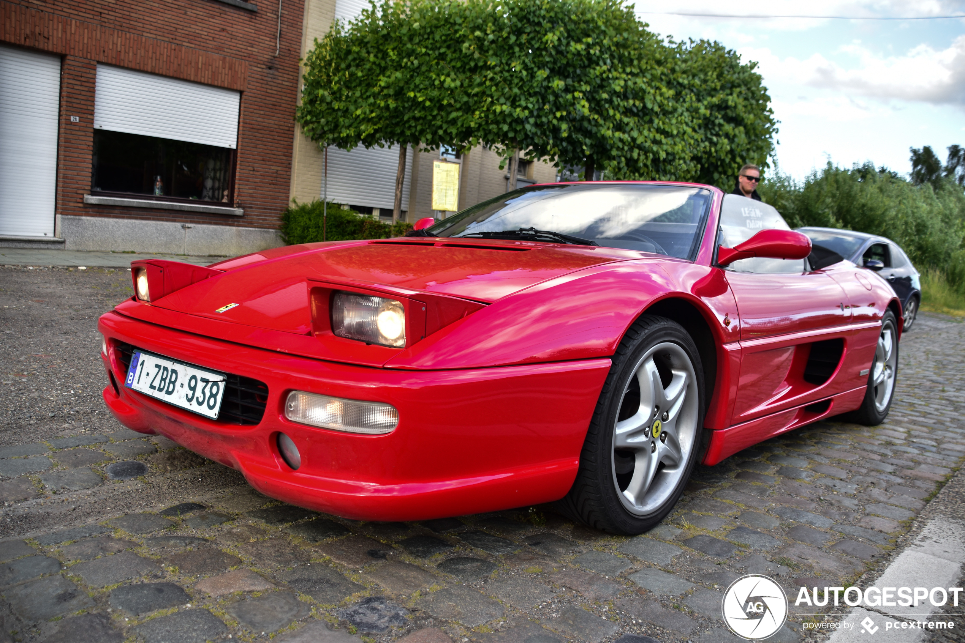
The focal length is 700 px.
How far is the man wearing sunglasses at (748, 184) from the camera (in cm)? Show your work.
Opposite edges: (747, 163), (747, 197)
True size ≈ 27.2 cm
Size in pixels = 197 − 163 = 34 px
Depth = focal length × true size / size in pixels = 700 × 27.2 / 34 = 560.0 cm
